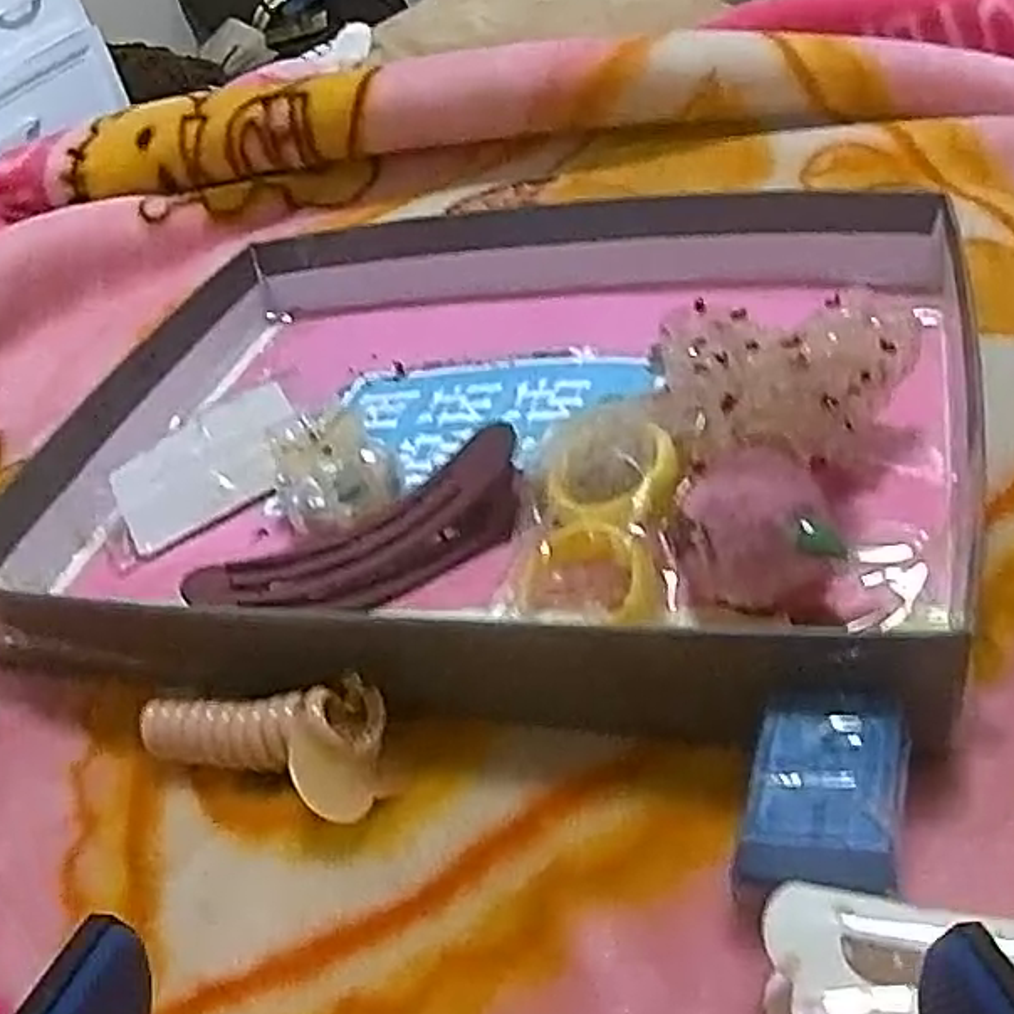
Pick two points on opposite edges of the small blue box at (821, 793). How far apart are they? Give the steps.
Physical span ≈ 3.0 cm
Opposite edges: (749, 787), (903, 801)
Span in pixels = √((903 - 749)² + (801 - 787)²) = 155 px
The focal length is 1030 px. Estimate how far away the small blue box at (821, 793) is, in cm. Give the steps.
Distance from the camera = focal length × physical span / span in pixels = 1030 × 3.0 / 155 = 19.9 cm
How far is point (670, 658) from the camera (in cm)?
21.2
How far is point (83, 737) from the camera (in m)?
0.285
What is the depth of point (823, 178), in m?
0.430
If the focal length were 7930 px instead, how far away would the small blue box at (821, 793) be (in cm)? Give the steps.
Distance from the camera = focal length × physical span / span in pixels = 7930 × 3.0 / 155 = 153.5 cm
